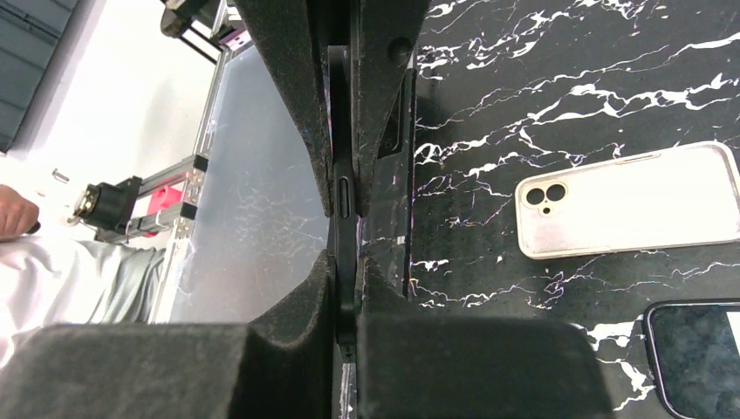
The z-distance from the camera to the phone case at [654, 200] is 29 cm.
The sideways correction needed to align the end effector with the phone case at [654, 200] is 23 cm to the right.
